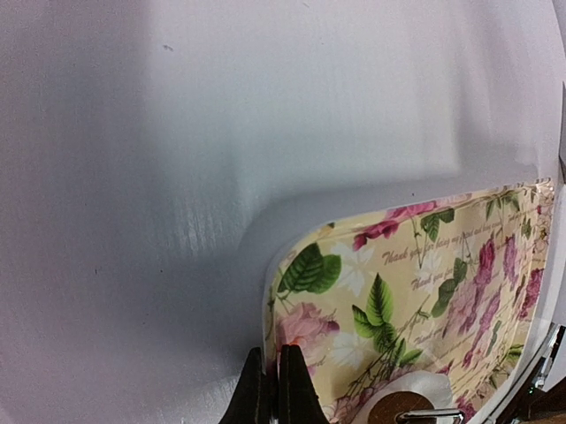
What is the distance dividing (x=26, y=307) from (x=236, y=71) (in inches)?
3.65

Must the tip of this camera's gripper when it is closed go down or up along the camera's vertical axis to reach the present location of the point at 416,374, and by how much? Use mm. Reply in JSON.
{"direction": "down", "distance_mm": 37}

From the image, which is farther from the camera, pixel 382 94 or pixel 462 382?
pixel 462 382

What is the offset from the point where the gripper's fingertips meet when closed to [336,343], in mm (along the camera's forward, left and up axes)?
(14, -23, -1)

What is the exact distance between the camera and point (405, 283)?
0.397ft

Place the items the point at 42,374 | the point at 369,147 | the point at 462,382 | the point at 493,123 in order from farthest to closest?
the point at 462,382 → the point at 493,123 → the point at 369,147 → the point at 42,374

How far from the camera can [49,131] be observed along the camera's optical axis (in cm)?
6.2

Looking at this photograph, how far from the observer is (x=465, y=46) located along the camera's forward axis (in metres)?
0.14

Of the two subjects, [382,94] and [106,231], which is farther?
[382,94]

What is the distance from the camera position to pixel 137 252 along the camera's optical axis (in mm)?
76

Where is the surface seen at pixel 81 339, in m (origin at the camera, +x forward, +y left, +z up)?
(0.070, 0.057, -0.039)

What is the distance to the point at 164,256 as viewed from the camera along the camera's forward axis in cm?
8.0

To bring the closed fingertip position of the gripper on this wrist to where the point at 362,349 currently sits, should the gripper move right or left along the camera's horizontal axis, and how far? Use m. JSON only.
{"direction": "right", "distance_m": 0.037}

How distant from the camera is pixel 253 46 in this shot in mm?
83

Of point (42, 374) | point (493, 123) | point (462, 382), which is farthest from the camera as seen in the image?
point (462, 382)

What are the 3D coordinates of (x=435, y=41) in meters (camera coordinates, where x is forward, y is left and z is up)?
(0.122, -0.081, 0.084)

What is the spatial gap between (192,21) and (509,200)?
0.716 feet

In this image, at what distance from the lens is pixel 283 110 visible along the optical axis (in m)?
0.09

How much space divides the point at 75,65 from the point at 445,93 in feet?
0.50

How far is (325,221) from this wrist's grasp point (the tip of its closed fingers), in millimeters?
50

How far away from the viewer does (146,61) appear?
0.07 metres

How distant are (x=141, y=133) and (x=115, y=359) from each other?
0.07 metres

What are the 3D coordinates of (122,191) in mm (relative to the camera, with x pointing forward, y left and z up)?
(73, 40, 4)

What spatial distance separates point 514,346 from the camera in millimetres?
231

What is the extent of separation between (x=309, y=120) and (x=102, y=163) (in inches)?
2.52

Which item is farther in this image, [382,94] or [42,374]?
[382,94]

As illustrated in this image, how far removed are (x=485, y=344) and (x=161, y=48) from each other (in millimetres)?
276
